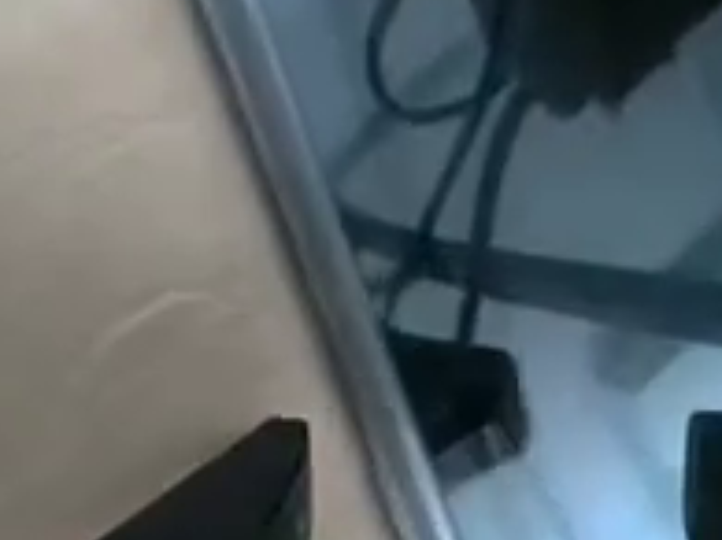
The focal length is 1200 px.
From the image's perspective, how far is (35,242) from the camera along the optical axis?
9.9 cm

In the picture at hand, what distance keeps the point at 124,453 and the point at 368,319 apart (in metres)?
0.026

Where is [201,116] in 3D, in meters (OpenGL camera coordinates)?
(-0.014, 0.013, -0.105)

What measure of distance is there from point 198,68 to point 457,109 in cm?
2.6

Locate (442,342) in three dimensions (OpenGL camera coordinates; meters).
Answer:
(0.008, -0.007, -0.118)

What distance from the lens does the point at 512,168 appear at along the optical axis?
0.393 ft

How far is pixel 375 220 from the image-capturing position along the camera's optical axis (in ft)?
0.369

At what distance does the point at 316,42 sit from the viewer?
0.108 metres

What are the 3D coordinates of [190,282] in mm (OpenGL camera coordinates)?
(-15, -1, -106)

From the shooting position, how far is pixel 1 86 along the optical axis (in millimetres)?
97

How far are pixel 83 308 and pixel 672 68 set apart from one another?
6.8 cm

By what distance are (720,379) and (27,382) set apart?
0.080 m

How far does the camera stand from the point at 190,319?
0.351 feet

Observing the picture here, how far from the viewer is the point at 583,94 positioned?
0.123m

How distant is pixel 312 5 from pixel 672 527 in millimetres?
74

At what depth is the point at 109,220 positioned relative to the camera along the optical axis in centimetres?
10.2

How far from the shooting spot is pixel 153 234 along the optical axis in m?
0.104
